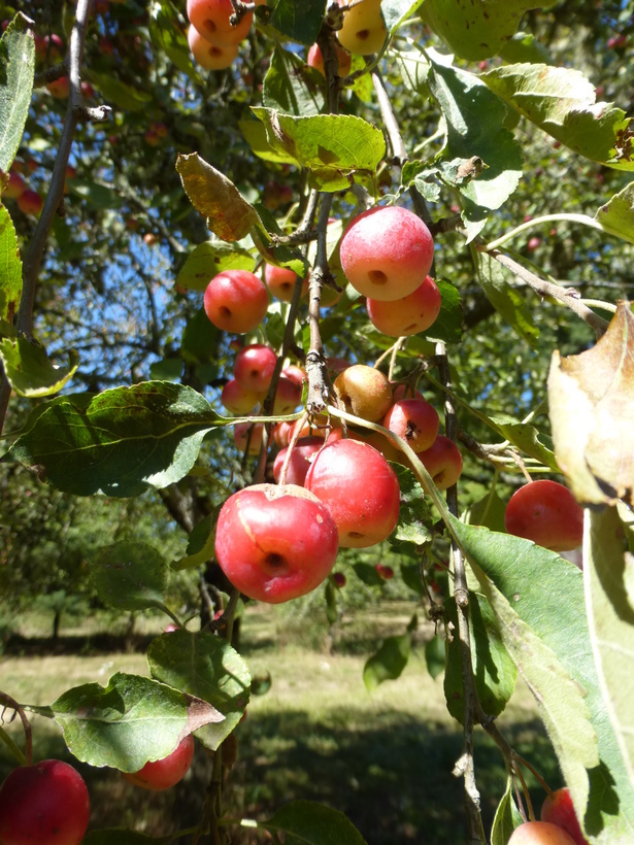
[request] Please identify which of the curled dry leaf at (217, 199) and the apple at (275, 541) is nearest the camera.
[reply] The apple
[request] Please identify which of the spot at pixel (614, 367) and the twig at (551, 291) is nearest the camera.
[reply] The spot at pixel (614, 367)
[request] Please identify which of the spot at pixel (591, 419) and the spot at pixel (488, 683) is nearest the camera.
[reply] The spot at pixel (591, 419)
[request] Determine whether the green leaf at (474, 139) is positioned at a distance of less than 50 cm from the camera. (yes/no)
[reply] Yes
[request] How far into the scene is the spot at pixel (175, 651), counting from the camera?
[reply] Around 30 cm
